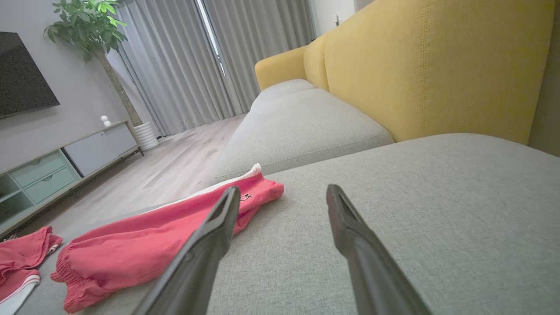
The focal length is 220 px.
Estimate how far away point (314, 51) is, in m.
1.61
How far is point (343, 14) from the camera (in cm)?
171.8
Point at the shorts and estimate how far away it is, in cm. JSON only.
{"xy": [145, 244], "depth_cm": 26.1}
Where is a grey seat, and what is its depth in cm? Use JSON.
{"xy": [437, 210], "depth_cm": 23.2}
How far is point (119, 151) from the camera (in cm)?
242.1
